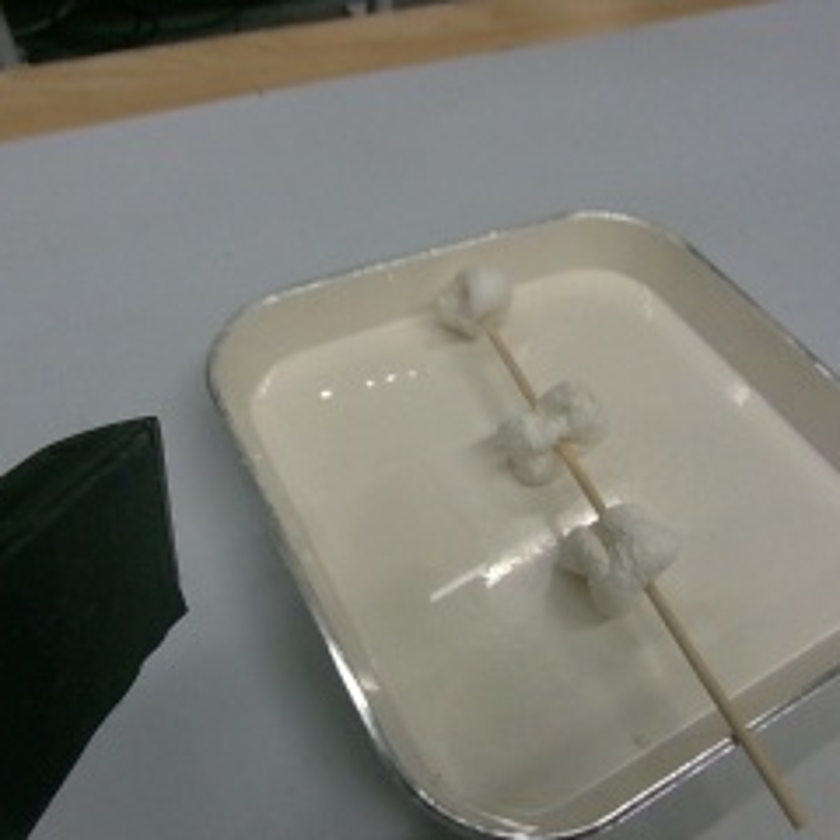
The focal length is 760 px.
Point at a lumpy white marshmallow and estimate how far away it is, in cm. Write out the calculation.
Position in the image: (617, 551)
Opposite edges: (590, 580), (649, 521)
Size in the image = sqrt((649 - 590)^2 + (580 - 521)^2) = 83 px
Real size ≈ 2.0 cm
Depth = focal length * real size / size in the image = 760 * 2.0 / 83 = 18.3 cm
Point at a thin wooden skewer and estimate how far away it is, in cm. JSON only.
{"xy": [747, 743], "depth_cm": 14.7}
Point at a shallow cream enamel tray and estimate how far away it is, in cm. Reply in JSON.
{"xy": [540, 719], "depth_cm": 15.7}
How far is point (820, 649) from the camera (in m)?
0.171
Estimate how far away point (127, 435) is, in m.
0.083
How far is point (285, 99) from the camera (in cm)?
31.1
